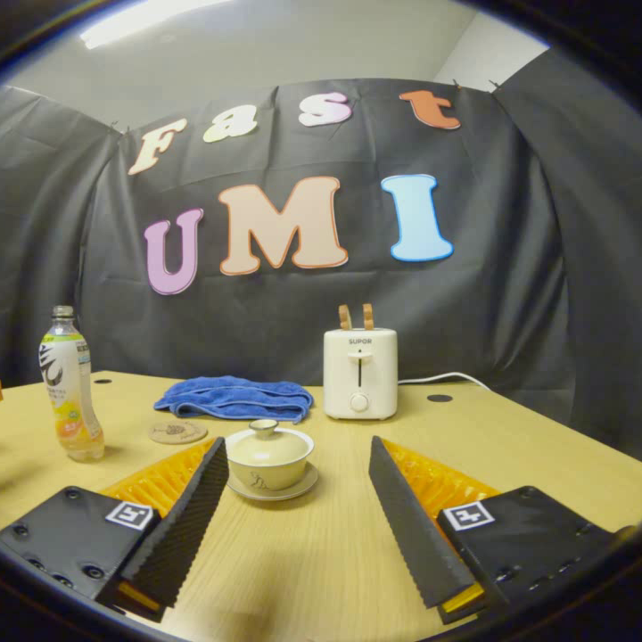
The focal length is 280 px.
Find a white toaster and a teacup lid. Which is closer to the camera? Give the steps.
White toaster: pixel (362, 371), depth ~ 47.3 cm
Teacup lid: pixel (271, 447), depth ~ 24.6 cm
Compare the depths: 24.6 < 47.3
Answer: teacup lid
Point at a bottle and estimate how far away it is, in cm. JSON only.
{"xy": [65, 353], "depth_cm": 24.6}
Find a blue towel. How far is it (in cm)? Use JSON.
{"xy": [231, 398], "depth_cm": 53.0}
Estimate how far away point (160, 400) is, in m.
0.521
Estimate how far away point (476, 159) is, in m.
0.649
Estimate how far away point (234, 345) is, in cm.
87.1
